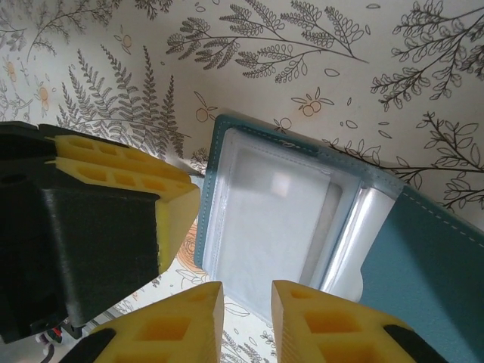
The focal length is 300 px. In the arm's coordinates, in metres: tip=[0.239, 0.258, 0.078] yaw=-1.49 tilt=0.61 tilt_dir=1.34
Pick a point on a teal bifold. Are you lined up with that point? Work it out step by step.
Teal bifold: pixel (431, 265)
Going straight down, the gripper lands at: (311, 232)
Error right in the image ≈ 0.048 m
Error up in the image ≈ 0.002 m
Image right, in the arm's axes = (cos(yaw), sin(yaw)) = (cos(-1.49), sin(-1.49)) = (0.081, -0.997)
Image up, in the arm's axes = (-sin(yaw), cos(yaw)) = (0.997, 0.081)
Move = error right × image right + error up × image up = 0.048 × (0.081, -0.997) + 0.002 × (0.997, 0.081) = (0.006, -0.048) m
Target = tip + move = (0.239, 0.258) + (0.006, -0.048) = (0.245, 0.210) m
Length of the move = √(0.006² + (-0.048)²) = 0.048 m
Lined up (within 0.02 m)? 0.048 ≥ 0.02, so no
